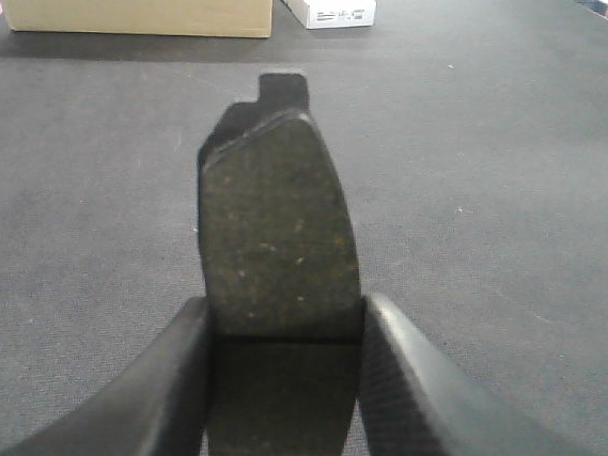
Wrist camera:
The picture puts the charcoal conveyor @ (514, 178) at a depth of 62 centimeters.
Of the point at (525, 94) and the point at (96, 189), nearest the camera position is the point at (96, 189).
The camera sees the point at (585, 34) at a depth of 105 centimeters.
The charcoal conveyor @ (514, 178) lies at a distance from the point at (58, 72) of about 65 centimeters.
